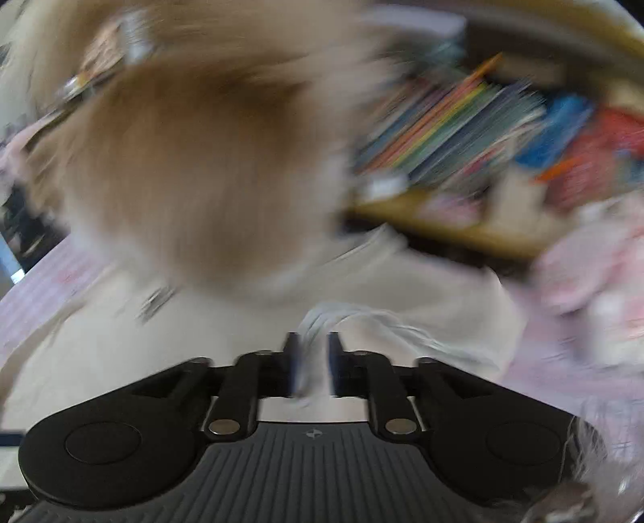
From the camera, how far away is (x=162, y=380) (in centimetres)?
7.3

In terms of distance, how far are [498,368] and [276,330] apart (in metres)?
0.214

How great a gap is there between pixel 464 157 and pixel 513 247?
111 mm

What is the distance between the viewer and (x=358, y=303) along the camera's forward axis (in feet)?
0.995

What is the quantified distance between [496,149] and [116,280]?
0.516 meters

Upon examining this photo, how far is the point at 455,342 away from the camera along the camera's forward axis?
0.250 metres

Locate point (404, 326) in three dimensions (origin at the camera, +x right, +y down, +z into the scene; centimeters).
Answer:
(8.0, 4.9, 25.9)

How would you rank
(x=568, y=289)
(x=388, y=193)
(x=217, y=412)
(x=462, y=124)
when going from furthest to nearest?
(x=388, y=193) > (x=462, y=124) > (x=568, y=289) > (x=217, y=412)

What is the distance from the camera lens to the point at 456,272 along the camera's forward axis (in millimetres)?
314

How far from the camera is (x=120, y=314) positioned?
12.79 inches

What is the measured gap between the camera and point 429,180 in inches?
12.71

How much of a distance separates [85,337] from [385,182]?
1.410 feet

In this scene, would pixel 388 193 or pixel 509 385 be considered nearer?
pixel 509 385

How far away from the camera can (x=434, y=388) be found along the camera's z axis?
6.8cm

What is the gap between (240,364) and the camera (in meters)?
0.085

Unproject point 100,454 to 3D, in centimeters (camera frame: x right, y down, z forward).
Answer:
(-4.3, 3.6, 4.0)

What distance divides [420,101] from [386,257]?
18.3cm

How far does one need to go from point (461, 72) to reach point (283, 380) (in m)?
0.325

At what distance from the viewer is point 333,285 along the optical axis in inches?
12.76

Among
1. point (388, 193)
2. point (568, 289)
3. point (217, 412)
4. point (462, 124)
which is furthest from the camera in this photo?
point (388, 193)

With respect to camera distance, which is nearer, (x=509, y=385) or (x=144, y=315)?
(x=509, y=385)

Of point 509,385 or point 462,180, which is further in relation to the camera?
point 462,180

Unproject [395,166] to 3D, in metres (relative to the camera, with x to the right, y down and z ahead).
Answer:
(0.095, -0.124, 0.336)
